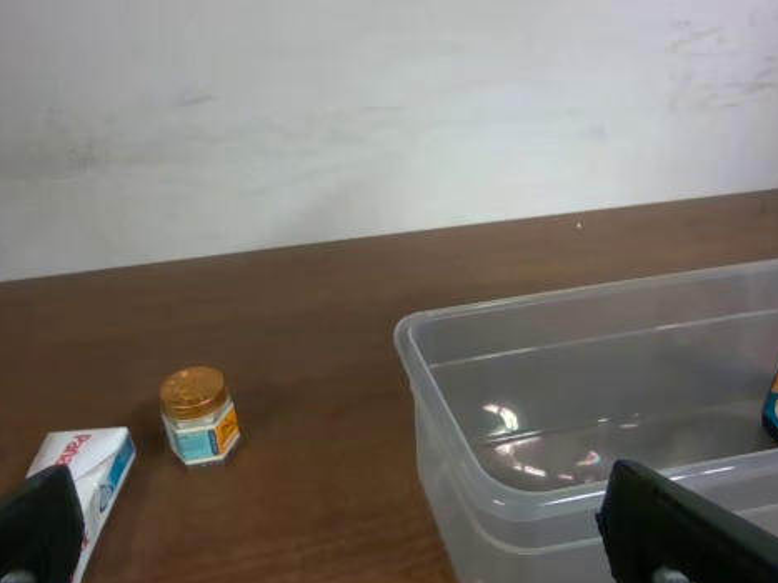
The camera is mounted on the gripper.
Question: If the gripper's fingertips can go 50 centimeters, is the box seen at (568, 380) close enough to reach in a straight line?
Answer: yes

Question: Answer right or left: where is the jar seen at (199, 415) relative to the box seen at (568, 380) in the photo?
Answer: left

